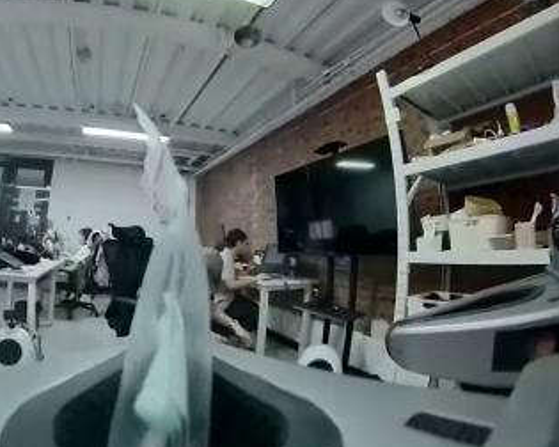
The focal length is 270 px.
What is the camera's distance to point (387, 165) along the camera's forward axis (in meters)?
1.74

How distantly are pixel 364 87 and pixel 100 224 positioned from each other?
4.54m

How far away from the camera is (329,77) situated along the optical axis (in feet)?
8.56

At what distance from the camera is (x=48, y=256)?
7.099 ft

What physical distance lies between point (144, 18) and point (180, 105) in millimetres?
1702

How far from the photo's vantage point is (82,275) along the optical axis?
2.50m

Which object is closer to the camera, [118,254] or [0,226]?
[118,254]

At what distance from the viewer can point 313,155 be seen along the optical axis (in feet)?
9.50

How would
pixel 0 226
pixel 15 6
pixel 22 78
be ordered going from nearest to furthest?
pixel 15 6 → pixel 22 78 → pixel 0 226

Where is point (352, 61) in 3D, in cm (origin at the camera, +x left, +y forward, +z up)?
(-74.6, 233.7, 141.8)

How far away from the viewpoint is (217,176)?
4.63 meters

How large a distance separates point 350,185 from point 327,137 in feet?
3.22

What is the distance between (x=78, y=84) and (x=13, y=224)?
309.9 cm

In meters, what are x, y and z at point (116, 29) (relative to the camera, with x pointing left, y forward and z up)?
(1.111, 1.498, 1.550)

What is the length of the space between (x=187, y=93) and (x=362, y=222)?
256.2cm

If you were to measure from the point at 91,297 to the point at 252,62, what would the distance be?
3.92 metres

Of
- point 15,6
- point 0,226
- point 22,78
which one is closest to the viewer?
point 15,6

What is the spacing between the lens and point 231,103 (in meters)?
3.40

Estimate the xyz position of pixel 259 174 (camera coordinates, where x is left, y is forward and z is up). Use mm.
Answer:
(242, 3636, 653)

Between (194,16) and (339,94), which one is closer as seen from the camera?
(194,16)

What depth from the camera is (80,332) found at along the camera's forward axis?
6.812 feet

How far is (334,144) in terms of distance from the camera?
83.02 inches

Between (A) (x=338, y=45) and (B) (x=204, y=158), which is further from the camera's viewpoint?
(B) (x=204, y=158)
